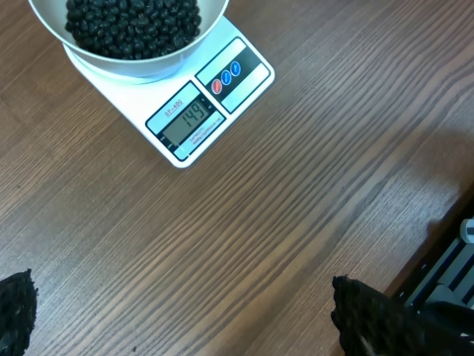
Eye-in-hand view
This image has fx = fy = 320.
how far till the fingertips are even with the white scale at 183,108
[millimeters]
255 mm

